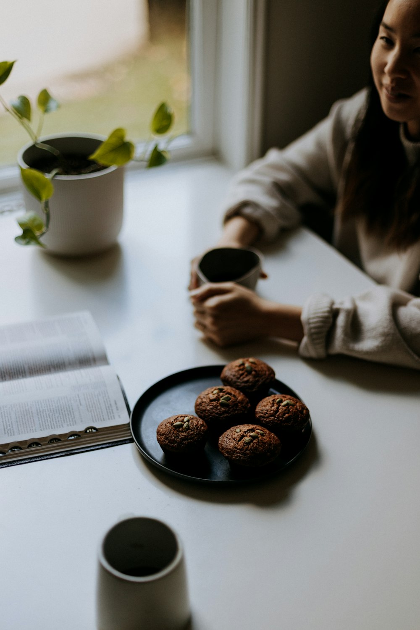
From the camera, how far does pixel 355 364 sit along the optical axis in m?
0.91

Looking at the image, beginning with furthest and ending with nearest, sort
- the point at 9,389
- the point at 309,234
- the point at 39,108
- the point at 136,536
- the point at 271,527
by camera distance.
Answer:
the point at 309,234
the point at 39,108
the point at 9,389
the point at 271,527
the point at 136,536

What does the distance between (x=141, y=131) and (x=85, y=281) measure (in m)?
0.72

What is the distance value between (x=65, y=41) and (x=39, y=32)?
89 mm

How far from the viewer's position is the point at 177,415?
0.76 m

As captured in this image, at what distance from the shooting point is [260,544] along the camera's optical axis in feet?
2.12

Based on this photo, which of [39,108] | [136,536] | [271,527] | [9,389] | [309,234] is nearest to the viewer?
[136,536]

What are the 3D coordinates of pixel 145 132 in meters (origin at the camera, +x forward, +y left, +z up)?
(1.64, 0.18, 0.51)

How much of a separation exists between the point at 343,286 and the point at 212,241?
290 mm

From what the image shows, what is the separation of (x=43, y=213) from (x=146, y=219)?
0.92 ft

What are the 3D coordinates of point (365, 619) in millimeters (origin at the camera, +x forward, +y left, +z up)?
(578, -152, -297)

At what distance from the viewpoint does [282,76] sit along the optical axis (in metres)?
1.39

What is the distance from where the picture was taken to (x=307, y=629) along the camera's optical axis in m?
0.57

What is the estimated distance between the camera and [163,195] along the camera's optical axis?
1.38 metres

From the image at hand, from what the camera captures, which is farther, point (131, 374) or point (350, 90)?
point (350, 90)

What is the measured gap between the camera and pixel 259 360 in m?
0.85

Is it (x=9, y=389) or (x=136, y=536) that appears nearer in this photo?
(x=136, y=536)

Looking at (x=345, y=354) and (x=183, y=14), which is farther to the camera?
(x=183, y=14)

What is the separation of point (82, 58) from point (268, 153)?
65cm

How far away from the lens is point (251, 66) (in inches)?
52.9

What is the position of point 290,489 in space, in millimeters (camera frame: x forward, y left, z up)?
(708, -96, -208)

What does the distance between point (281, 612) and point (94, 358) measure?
0.46 meters

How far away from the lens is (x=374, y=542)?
2.13 ft
